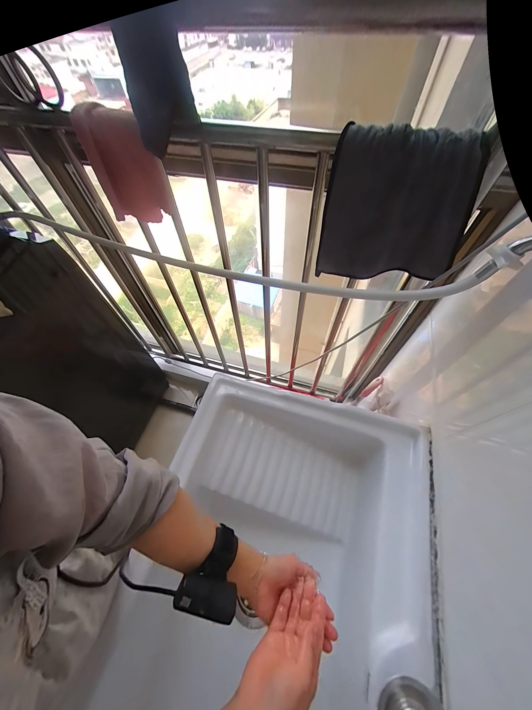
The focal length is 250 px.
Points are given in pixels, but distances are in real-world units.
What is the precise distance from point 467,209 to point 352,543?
717 mm

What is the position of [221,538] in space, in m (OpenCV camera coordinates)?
(-0.061, 0.251, 0.337)

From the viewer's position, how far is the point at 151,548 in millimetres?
303

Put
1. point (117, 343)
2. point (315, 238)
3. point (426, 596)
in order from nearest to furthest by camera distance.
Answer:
1. point (426, 596)
2. point (315, 238)
3. point (117, 343)

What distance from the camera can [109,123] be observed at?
0.488m

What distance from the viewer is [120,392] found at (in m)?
1.410

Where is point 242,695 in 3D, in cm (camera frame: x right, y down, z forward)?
(-2.5, 36.1, 26.2)

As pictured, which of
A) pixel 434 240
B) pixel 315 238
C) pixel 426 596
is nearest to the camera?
pixel 426 596

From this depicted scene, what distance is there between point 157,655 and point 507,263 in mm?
858

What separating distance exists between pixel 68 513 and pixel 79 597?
25.4 centimetres

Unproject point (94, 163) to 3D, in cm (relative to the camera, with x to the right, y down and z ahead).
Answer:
(-43.2, -48.2, 62.1)

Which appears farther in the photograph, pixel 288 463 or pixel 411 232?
pixel 288 463

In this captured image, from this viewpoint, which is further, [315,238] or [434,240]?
[315,238]

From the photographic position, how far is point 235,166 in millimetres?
531

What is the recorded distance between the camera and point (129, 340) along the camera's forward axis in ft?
4.265

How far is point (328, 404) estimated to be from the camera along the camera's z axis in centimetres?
57.4

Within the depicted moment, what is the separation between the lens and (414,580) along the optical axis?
41.0 centimetres

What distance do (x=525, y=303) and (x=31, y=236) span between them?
1.274m

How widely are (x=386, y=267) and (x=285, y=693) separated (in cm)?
65.0

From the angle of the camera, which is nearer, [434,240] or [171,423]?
[434,240]

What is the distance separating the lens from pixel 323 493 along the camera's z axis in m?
0.601

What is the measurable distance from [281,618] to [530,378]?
76.2 cm

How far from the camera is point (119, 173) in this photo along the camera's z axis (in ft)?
2.022
